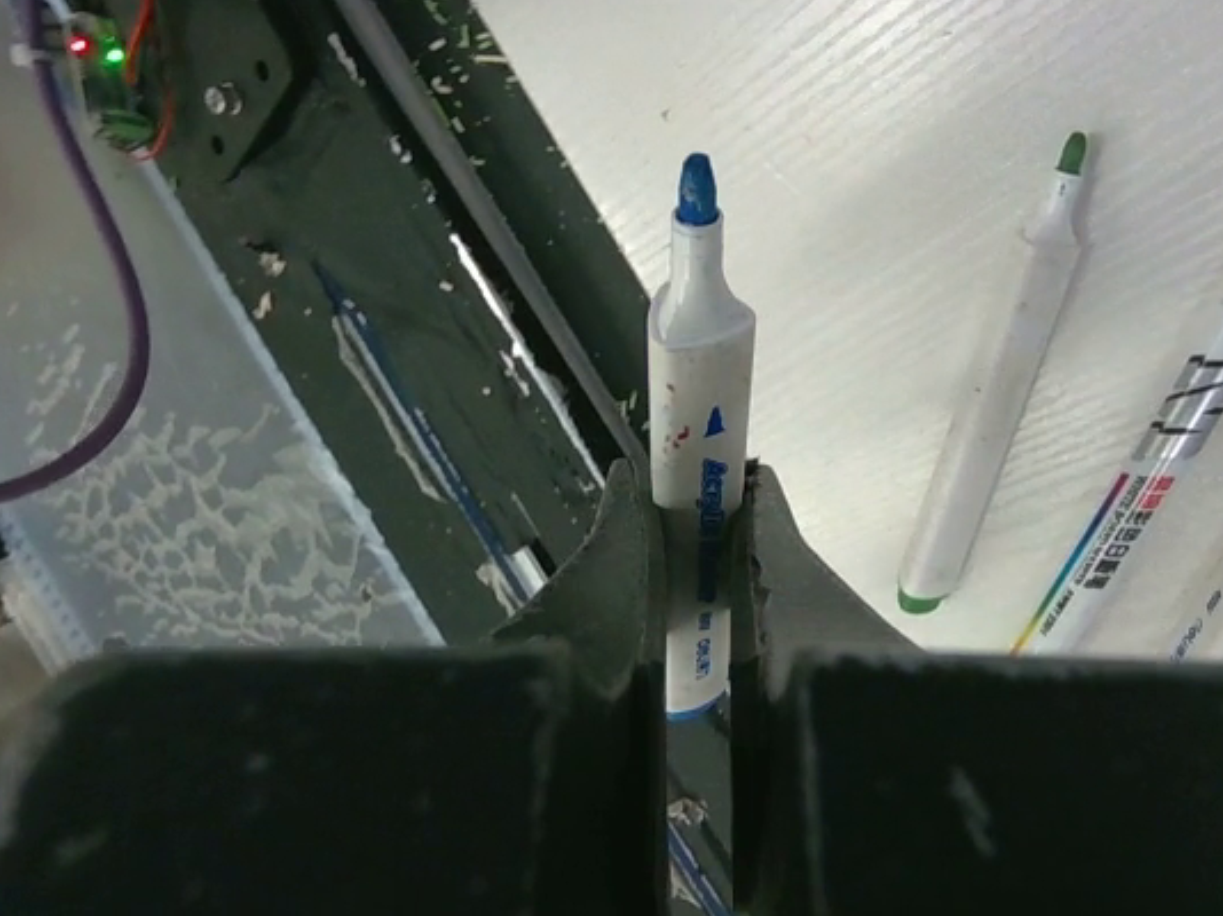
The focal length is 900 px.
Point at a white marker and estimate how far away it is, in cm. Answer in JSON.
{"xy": [699, 326], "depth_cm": 9.9}
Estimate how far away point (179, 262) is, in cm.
34.1
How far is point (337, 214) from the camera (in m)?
0.280
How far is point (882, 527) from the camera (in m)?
0.216
